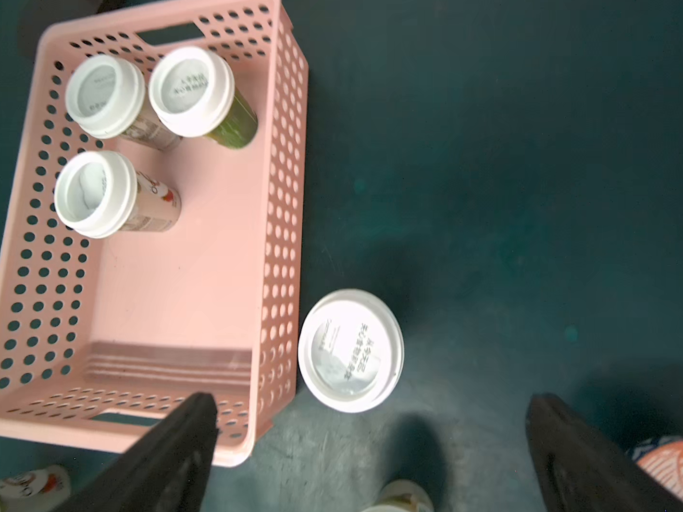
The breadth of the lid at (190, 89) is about 7.5 centimeters.
